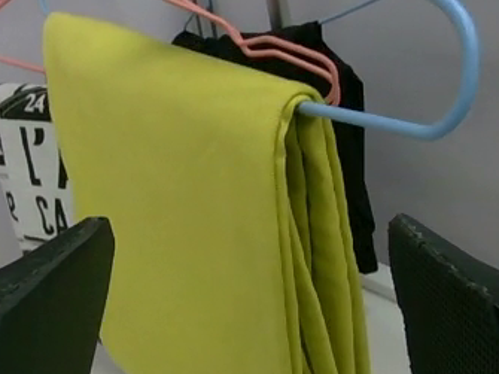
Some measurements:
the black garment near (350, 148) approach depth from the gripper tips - 25.0 cm
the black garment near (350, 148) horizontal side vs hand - right
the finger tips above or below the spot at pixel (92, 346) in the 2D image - above
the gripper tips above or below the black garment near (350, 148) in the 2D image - below
